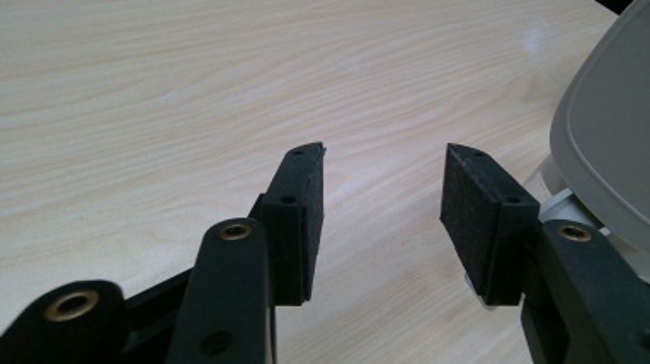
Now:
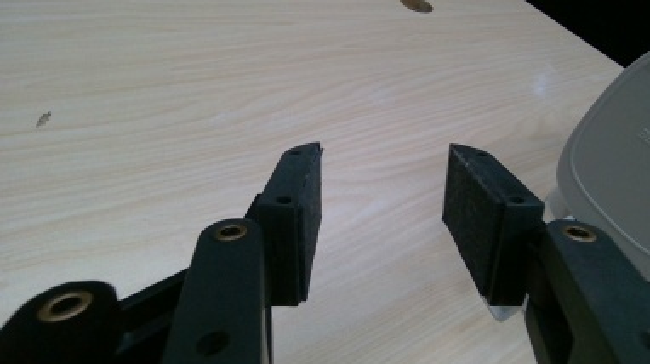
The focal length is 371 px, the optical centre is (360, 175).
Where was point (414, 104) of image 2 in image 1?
[392, 69]
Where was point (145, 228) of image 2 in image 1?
[82, 228]
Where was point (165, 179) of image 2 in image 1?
[107, 169]
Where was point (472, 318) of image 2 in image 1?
[459, 306]
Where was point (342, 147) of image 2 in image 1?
[312, 121]
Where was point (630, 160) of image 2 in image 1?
[640, 118]
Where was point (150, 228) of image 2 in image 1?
[88, 227]
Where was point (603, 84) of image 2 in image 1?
[600, 34]
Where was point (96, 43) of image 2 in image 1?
[23, 17]
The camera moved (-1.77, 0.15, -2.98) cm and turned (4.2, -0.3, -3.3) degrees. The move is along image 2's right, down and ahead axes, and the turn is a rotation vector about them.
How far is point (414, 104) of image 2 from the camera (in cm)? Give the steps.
Match in image 1: (392, 69)
Lens distortion: small
With the camera's turn undone = (392, 69) rotated by (-4.2, 0.3, 3.3) degrees = (399, 100)
Shift in x = 399 - 414 = -15 px
Pixels from centre = 399 - 360 = 39 px
Depth = (focal length × move right - pixels from centre × move ahead) / shift = (371 × (-1.77) - 39 × (-2.98)) / (-15) = (-656.67 - (-116.22)) / (-15) = -540.45 / (-15) = 36.0 cm
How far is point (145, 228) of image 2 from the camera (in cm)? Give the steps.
Match in image 1: (82, 228)
Lens distortion: small
With the camera's turn undone = (82, 228) rotated by (-4.2, 0.3, 3.3) degrees = (78, 240)
Shift in x = 78 - 145 = -67 px
Pixels from centre = 78 - 360 = -282 px
Depth = (focal length × move right - pixels from centre × move ahead) / shift = (371 × (-1.77) - (-282) × (-2.98)) / (-67) = (-656.67 - 840.36) / (-67) = -1497.03 / (-67) = 22.3 cm
